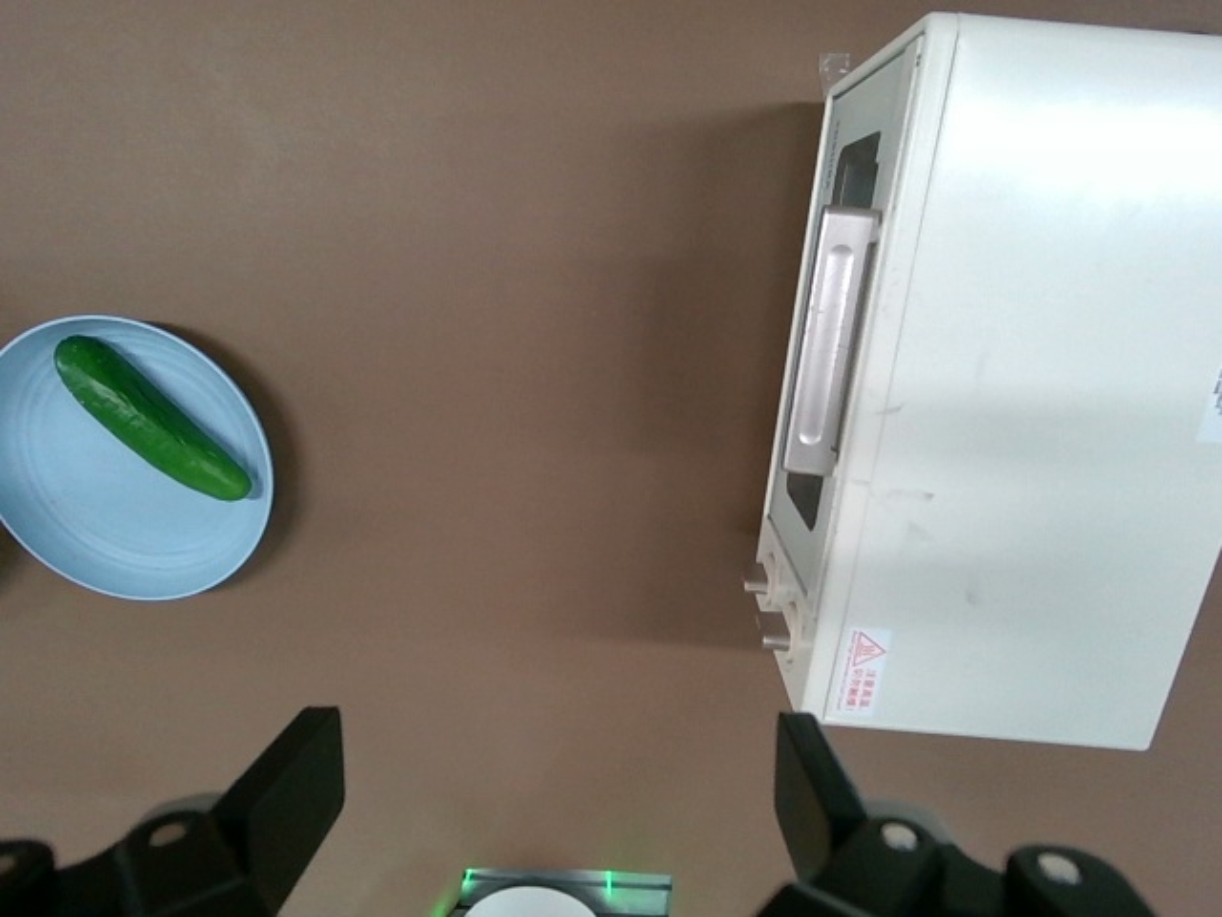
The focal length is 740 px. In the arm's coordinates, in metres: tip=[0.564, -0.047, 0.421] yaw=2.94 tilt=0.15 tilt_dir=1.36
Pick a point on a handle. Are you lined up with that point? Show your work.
Handle: pixel (846, 228)
Going straight down, the gripper lands at: (608, 379)
Gap right in the image ≈ 0.119 m
Gap up in the image ≈ 0.103 m
Image right, in the arm's axes = (cos(yaw), sin(yaw)) = (cos(2.94), sin(2.94)) = (-0.980, 0.200)
Image up, in the arm's axes = (-sin(yaw), cos(yaw)) = (-0.200, -0.980)
Move = gap right * image right + gap up * image up = 0.119 * (-0.980, 0.200) + 0.103 * (-0.200, -0.980) = (-0.137, -0.077) m
New position = tip + move = (0.564, -0.047) + (-0.137, -0.077) = (0.427, -0.124) m
Length of the move = sqrt((-0.137)^2 + (-0.077)^2) = 0.157 m
Lined up (within 0.02 m)? 0.157 >= 0.02, so no
